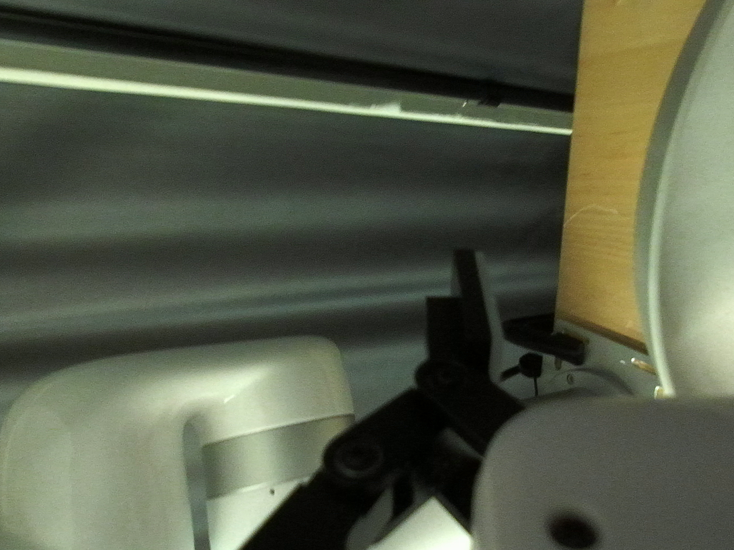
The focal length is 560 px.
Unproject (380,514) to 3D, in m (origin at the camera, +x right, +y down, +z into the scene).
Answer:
(0.002, 0.041, 0.095)

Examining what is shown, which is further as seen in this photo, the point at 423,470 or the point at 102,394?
the point at 102,394

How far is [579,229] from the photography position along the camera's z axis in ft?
1.57

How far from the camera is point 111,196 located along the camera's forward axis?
1.393 feet

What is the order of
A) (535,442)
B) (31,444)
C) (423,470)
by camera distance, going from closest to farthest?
(535,442) → (423,470) → (31,444)

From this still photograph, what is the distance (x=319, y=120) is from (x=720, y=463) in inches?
17.85

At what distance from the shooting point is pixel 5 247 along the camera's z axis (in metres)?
0.40

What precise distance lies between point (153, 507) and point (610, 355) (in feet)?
1.16

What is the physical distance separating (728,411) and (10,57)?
0.43 m

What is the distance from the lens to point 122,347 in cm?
44.9

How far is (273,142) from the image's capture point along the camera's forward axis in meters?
0.47

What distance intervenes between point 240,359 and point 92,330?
0.540 ft

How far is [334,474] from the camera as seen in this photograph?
93 millimetres

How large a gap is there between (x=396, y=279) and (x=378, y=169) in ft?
0.36

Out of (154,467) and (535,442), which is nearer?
(535,442)

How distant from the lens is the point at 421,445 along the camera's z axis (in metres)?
0.10

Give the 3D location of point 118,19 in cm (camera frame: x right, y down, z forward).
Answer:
(-16.3, -16.9, 38.6)

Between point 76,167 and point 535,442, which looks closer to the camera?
point 535,442

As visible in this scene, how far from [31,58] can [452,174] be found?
1.180 ft

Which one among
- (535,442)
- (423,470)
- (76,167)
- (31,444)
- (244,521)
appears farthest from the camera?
(76,167)

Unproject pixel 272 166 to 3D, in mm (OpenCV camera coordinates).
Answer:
(-79, -92, 480)

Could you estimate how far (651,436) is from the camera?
72 millimetres

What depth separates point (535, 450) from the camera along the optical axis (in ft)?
0.24
